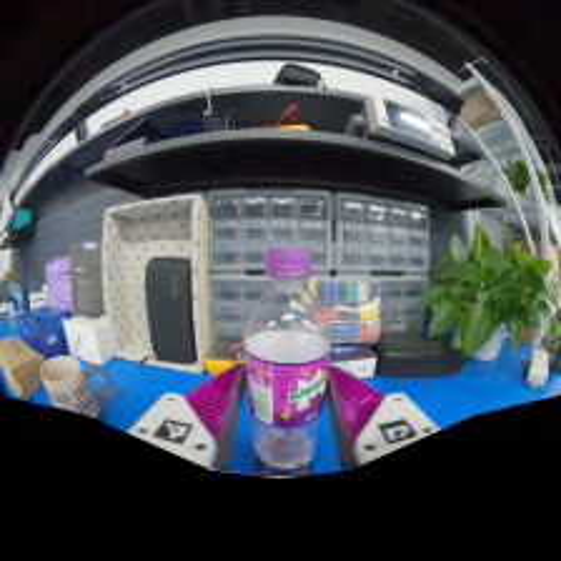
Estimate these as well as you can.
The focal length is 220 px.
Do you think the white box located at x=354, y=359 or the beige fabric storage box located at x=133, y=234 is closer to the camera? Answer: The white box.
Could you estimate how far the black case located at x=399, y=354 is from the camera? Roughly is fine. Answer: 35 cm.
